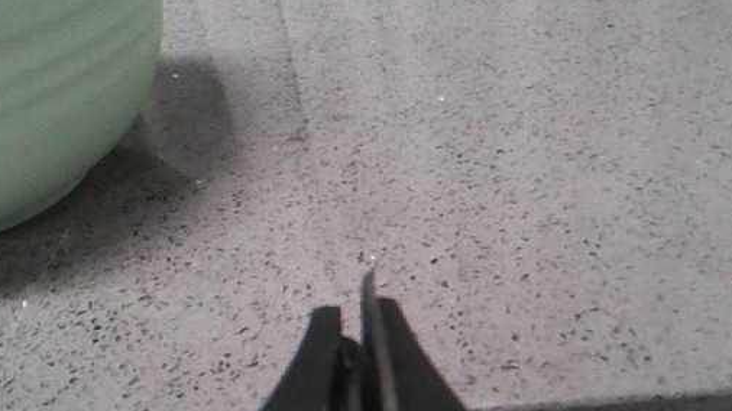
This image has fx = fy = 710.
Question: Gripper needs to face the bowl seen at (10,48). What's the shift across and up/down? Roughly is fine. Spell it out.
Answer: left: ten centimetres, up: three centimetres

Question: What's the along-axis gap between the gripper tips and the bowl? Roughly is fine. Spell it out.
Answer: eleven centimetres

